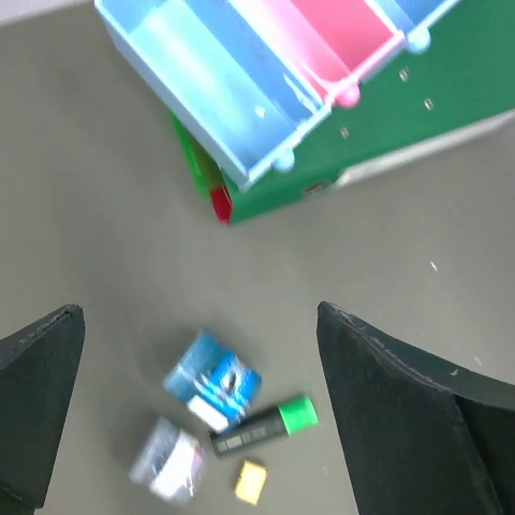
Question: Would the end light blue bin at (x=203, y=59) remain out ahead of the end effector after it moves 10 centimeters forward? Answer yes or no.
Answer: Yes

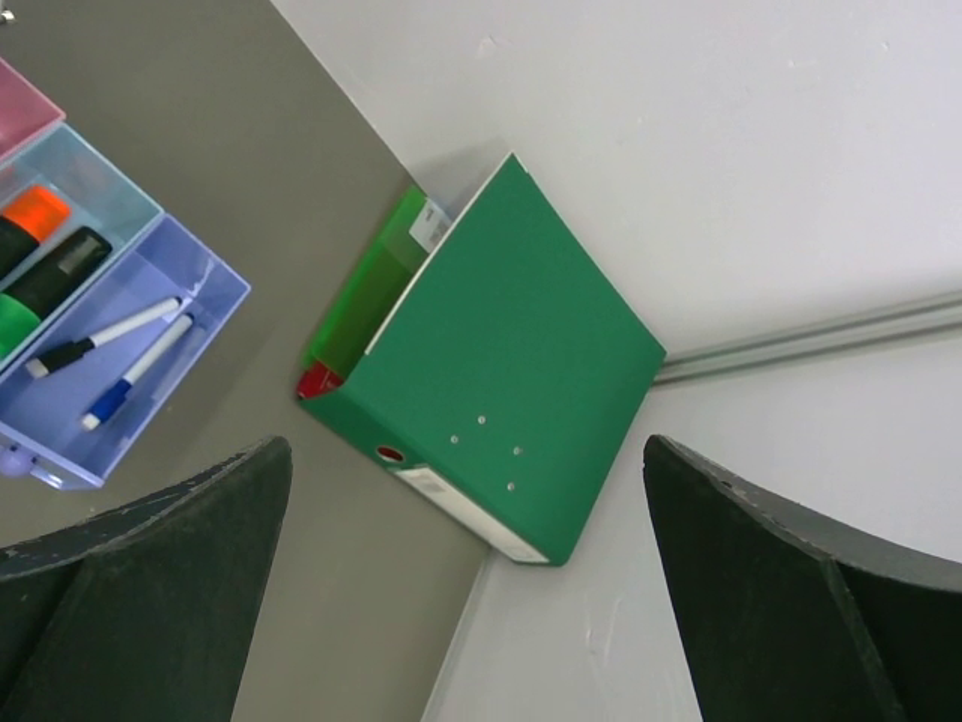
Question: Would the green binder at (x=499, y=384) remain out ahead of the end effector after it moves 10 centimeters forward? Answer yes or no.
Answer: Yes

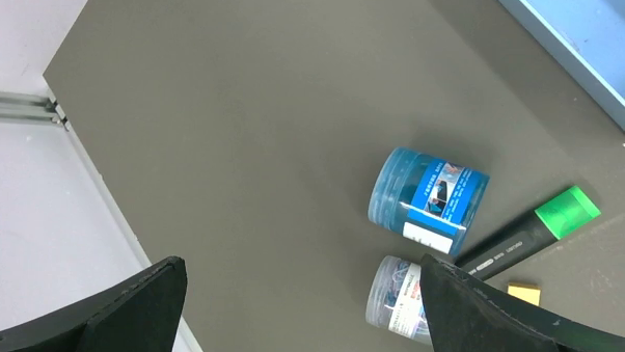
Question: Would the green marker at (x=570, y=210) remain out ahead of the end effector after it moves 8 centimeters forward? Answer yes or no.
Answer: Yes

